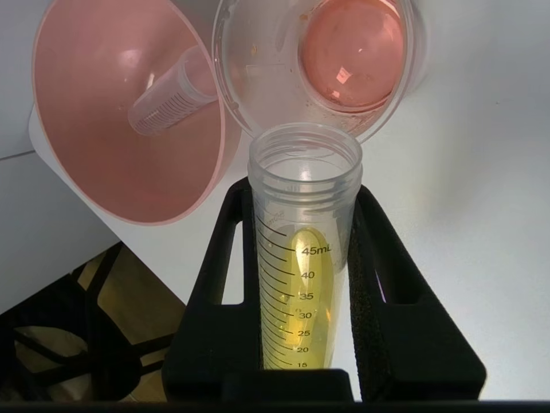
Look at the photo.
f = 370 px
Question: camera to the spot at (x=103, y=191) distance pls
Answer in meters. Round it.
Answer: It's roughly 0.26 meters from the lens.

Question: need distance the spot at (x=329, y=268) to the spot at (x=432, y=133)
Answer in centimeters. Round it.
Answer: That's roughly 16 centimeters.

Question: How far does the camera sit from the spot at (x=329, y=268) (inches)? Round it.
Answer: That's 5 inches.

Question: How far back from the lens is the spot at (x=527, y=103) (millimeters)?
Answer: Estimated at 208 millimeters.

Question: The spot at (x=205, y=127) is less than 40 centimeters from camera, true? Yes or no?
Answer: yes

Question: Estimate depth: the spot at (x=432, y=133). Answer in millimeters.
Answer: Estimated at 233 millimeters.

